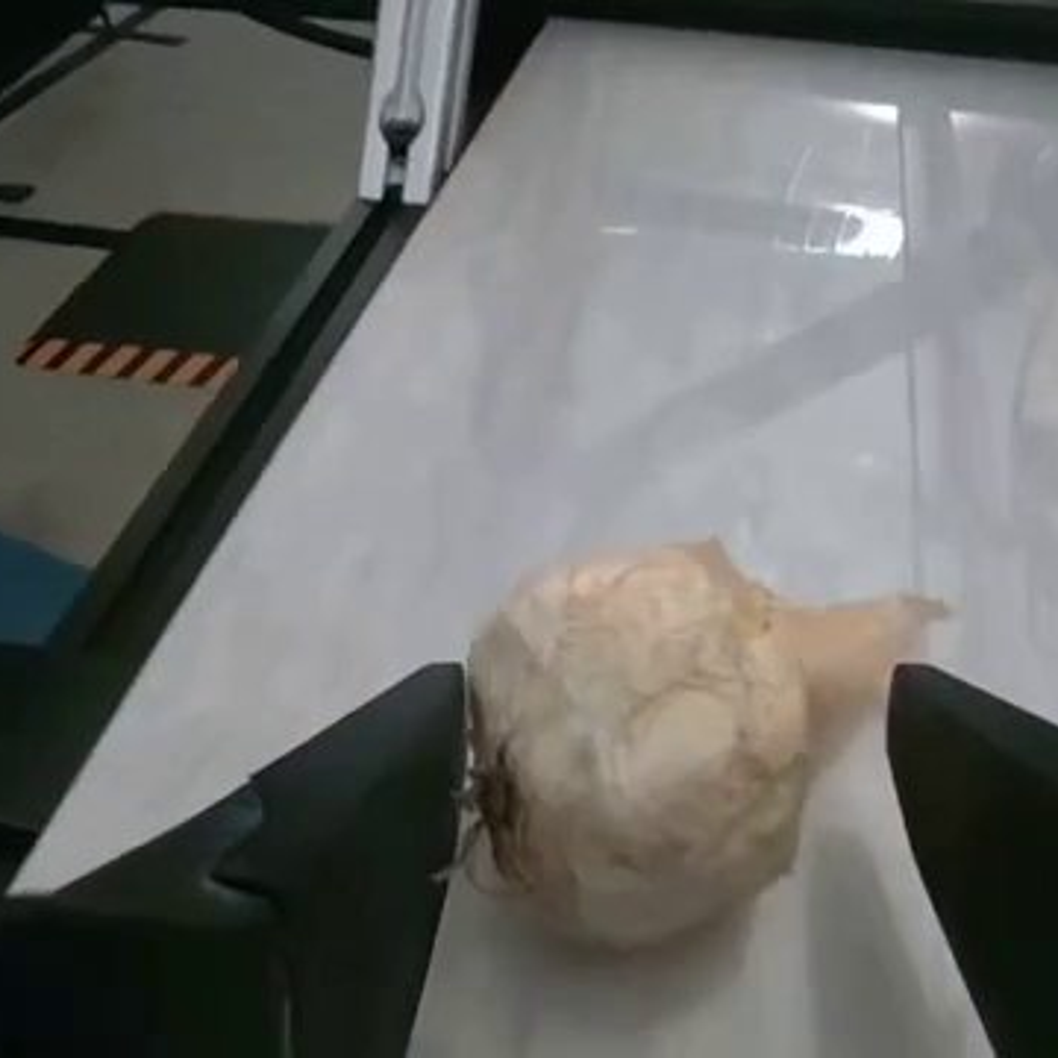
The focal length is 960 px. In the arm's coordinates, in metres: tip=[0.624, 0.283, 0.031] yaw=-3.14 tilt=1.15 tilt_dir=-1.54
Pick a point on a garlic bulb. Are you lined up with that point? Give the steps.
Garlic bulb: pixel (680, 689)
Where the gripper would land if it went straight down: (690, 697)
Error right in the picture ≈ -0.002 m
Error up in the picture ≈ -0.012 m
Picture right, in the arm's axes = (cos(yaw), sin(yaw)) = (cos(-3.14), sin(-3.14)) = (-1.000, -0.002)
Picture up, in the arm's axes = (-sin(yaw), cos(yaw)) = (0.002, -1.000)
Move = error right × picture right + error up × picture up = -0.002 × (-1.000, -0.002) + (-0.012) × (0.002, -1.000) = (0.002, 0.012) m
New position = tip + move = (0.624, 0.283) + (0.002, 0.012) = (0.626, 0.295) m
Distance to move = √(0.002² + 0.012²) = 0.012 m
Lined up (within 0.02 m)? 0.012 < 0.02, so yes
